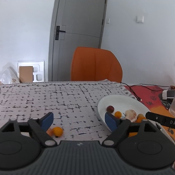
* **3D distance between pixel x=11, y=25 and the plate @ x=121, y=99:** 174.7 cm
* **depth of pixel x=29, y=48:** 129.3 cm
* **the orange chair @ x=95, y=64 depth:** 80.3 cm
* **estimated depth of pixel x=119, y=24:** 115.2 cm
